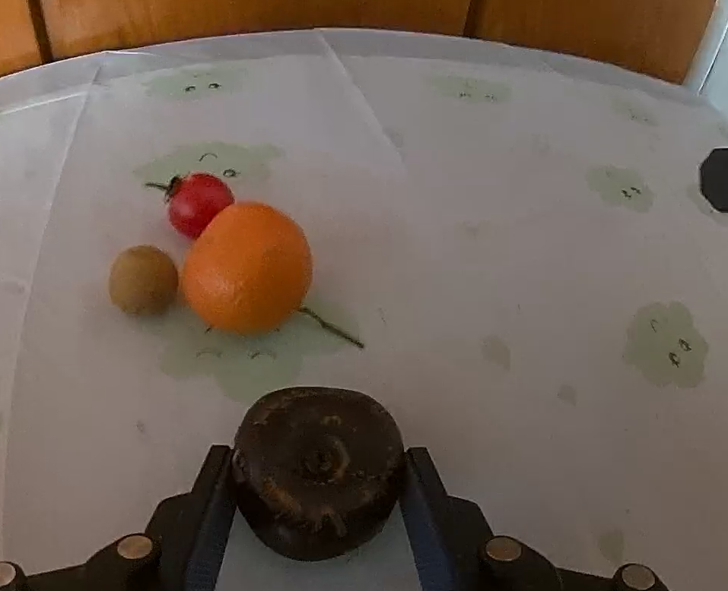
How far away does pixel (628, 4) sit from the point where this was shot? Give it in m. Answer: 0.389 m
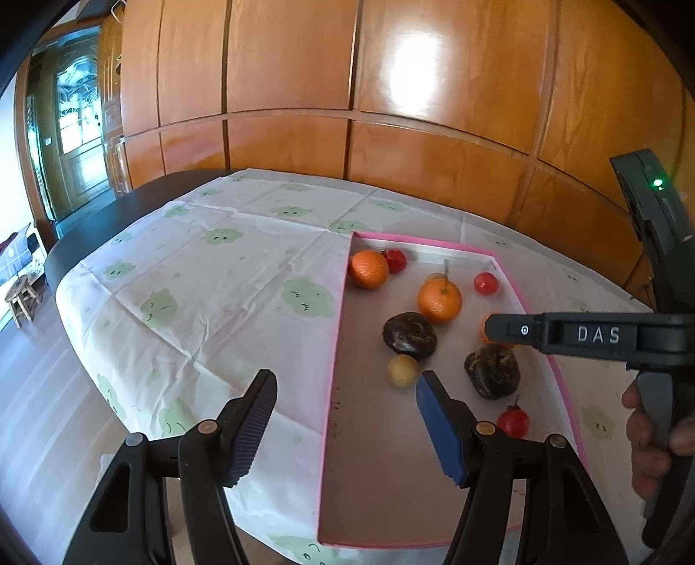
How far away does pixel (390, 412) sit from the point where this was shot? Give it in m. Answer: 0.173 m
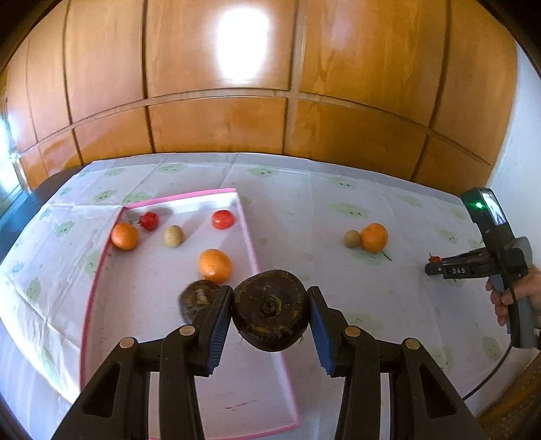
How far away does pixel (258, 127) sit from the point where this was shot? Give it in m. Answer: 0.446 m
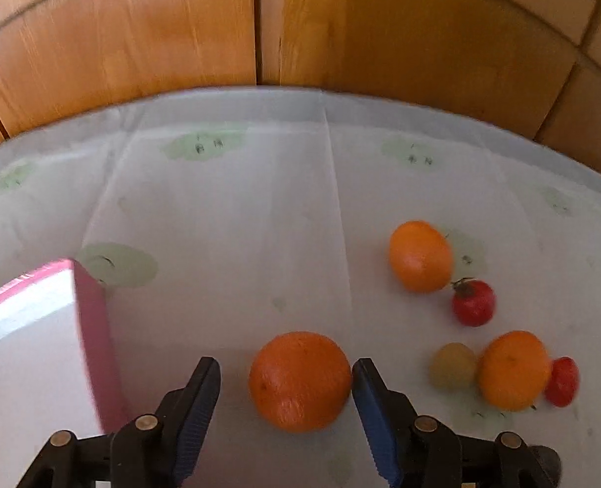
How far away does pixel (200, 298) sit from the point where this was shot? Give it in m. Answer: 0.141 m
